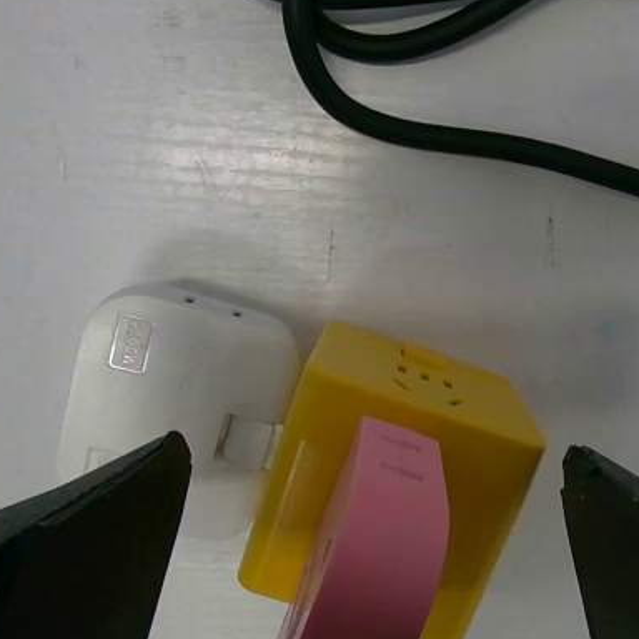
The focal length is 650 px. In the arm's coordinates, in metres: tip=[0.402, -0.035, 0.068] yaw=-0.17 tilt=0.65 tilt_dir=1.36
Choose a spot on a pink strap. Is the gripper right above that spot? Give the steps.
Pink strap: pixel (356, 618)
Going straight down, the gripper lands at: (374, 457)
Error right in the picture ≈ -0.001 m
Error up in the picture ≈ -0.003 m
Picture right, in the arm's axes = (cos(yaw), sin(yaw)) = (cos(-0.17), sin(-0.17)) = (0.986, -0.169)
Picture up, in the arm's axes = (-sin(yaw), cos(yaw)) = (0.169, 0.986)
Move = error right · picture right + error up · picture up = -0.001 · (0.986, -0.169) + (-0.003) · (0.169, 0.986) = (-0.001, -0.003) m
Goal = tip + move = (0.402, -0.035) + (-0.001, -0.003) = (0.401, -0.038) m
Length of the move = √((-0.001)² + (-0.003)²) = 0.003 m
Lined up (within 0.02 m)? 0.003 < 0.02, so yes
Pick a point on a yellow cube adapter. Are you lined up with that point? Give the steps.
Yellow cube adapter: pixel (360, 375)
Going straight down, the gripper lands at: (374, 457)
Error right in the picture ≈ -0.003 m
Error up in the picture ≈ 0.018 m
Picture right, in the arm's axes = (cos(yaw), sin(yaw)) = (cos(-0.17), sin(-0.17)) = (0.986, -0.169)
Picture up, in the arm's axes = (-sin(yaw), cos(yaw)) = (0.169, 0.986)
Move = error right · picture right + error up · picture up = -0.003 · (0.986, -0.169) + 0.018 · (0.169, 0.986) = (0.000, 0.018) m
Goal = tip + move = (0.402, -0.035) + (0.000, 0.018) = (0.402, -0.017) m
Length of the move = √(0.000² + 0.018²) = 0.018 m
Lined up (within 0.02 m)? 0.018 < 0.02, so yes
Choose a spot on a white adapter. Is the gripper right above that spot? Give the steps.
White adapter: pixel (197, 366)
Going straight down, the gripper lands at: (374, 457)
Error right in the picture ≈ -0.046 m
Error up in the picture ≈ 0.015 m
Picture right, in the arm's axes = (cos(yaw), sin(yaw)) = (cos(-0.17), sin(-0.17)) = (0.986, -0.169)
Picture up, in the arm's axes = (-sin(yaw), cos(yaw)) = (0.169, 0.986)
Move = error right · picture right + error up · picture up = -0.046 · (0.986, -0.169) + 0.015 · (0.169, 0.986) = (-0.043, 0.023) m
Goal = tip + move = (0.402, -0.035) + (-0.043, 0.023) = (0.359, -0.012) m
Length of the move = √((-0.043)² + 0.023²) = 0.049 m
Lined up (within 0.02 m)? 0.049 ≥ 0.02, so no
